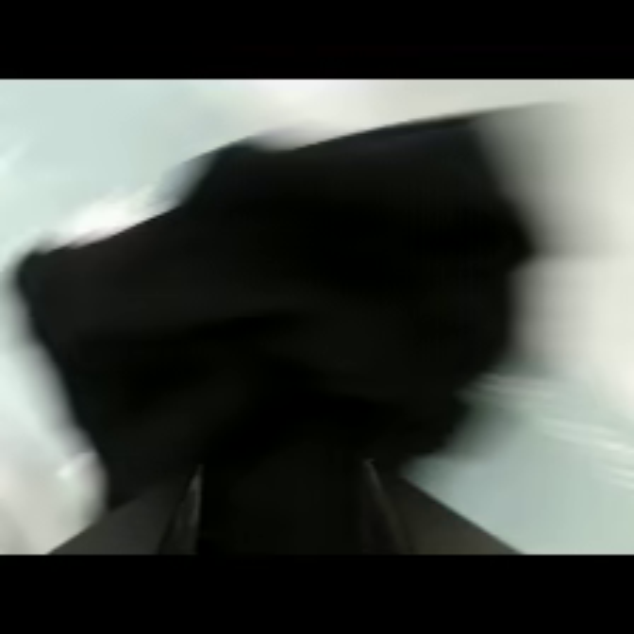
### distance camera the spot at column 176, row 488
16.8 centimetres.

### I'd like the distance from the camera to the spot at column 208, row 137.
34.5 centimetres.

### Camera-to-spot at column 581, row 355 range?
26.0 centimetres.

